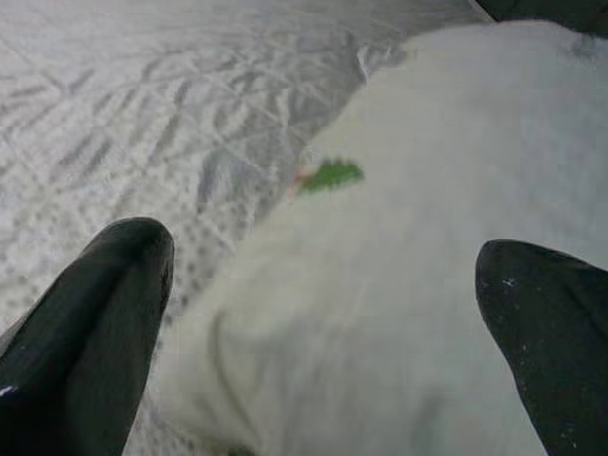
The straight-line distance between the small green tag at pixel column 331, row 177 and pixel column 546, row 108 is 0.147 meters.
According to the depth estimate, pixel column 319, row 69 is 0.769 meters from the camera.
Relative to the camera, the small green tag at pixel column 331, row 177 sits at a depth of 0.298 meters.
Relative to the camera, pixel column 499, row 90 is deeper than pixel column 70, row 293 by 0.262 meters.
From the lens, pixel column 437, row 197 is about 0.256 meters away.
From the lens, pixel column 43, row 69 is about 0.660 meters away.
